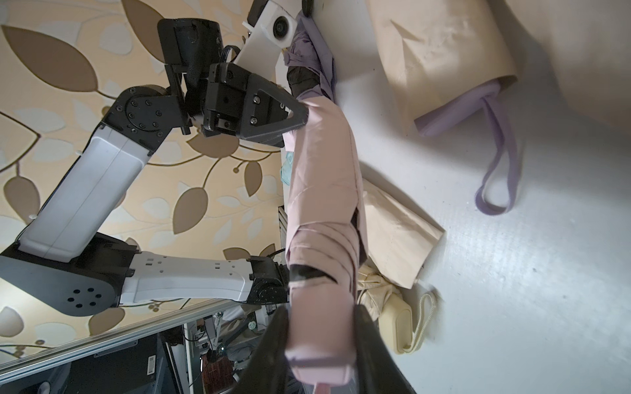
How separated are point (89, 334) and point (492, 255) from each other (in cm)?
103.7

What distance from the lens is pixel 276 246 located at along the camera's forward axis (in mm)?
861

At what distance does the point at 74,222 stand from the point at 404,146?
16.30 inches

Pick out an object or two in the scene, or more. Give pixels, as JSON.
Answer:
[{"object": "black strap", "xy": [309, 273]}]

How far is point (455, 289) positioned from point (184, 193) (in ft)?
2.36

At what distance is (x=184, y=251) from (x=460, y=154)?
2.655 feet

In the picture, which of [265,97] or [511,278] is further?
[265,97]

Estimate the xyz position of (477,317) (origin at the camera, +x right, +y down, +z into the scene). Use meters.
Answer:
(0.121, 0.089, 0.170)

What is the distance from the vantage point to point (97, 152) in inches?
10.82

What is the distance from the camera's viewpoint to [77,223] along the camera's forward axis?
0.945 ft

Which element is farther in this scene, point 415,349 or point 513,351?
point 415,349

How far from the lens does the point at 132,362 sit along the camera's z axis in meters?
0.80

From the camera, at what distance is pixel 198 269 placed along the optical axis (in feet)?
1.30

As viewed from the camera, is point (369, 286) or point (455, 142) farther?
point (369, 286)

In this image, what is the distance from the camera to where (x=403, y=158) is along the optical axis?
0.21 meters

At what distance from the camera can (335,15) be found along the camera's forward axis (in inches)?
10.96

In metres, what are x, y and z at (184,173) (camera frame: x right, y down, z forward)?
(-0.402, -0.055, 0.657)

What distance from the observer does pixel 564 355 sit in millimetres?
127
